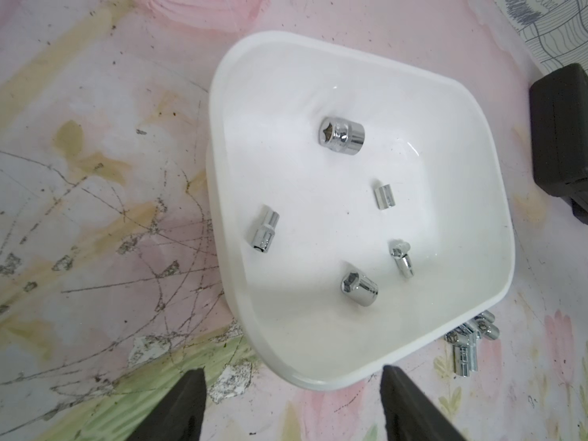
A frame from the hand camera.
**Question:** How far do I need to slide sideways to line up with the box at (432, 214), in mm? A rough figure will do. Just the number. Count right as positive.
**Answer:** 142

**Question:** How far must the end effector move forward until its tips are level with the box at (432, 214), in mm? A rough figure will do. Just the number.
**Answer:** 189

